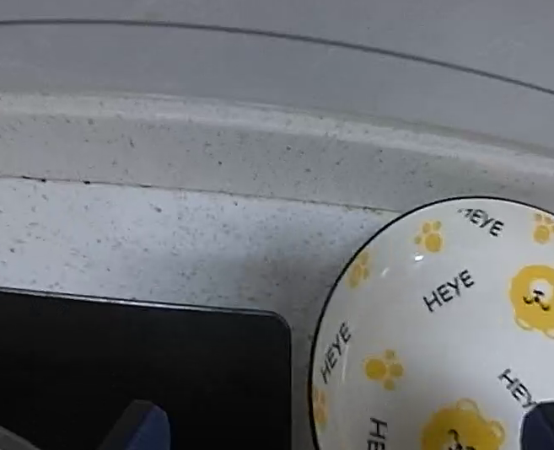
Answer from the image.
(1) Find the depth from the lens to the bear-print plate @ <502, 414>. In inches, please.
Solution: 7.8 in
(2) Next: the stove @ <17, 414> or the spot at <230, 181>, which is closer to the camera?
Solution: the stove @ <17, 414>
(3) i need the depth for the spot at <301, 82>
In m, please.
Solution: 0.206 m
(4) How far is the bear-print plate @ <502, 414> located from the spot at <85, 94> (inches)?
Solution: 9.0 in
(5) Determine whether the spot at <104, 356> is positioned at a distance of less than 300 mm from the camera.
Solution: yes
